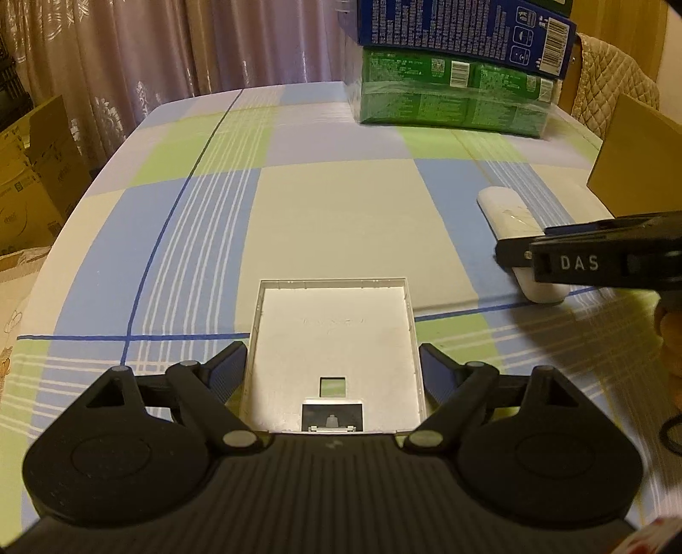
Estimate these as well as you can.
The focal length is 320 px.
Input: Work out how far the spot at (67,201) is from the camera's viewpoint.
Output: The estimated depth of the spot at (67,201) from the camera is 68.8 centimeters.
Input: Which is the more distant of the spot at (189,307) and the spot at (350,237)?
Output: Of the spot at (189,307) and the spot at (350,237), the camera is farther from the spot at (350,237).
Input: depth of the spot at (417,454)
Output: The estimated depth of the spot at (417,454) from the camera is 5.6 centimeters.
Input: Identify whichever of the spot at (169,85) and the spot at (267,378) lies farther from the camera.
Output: Of the spot at (169,85) and the spot at (267,378), the one sitting further away is the spot at (169,85).
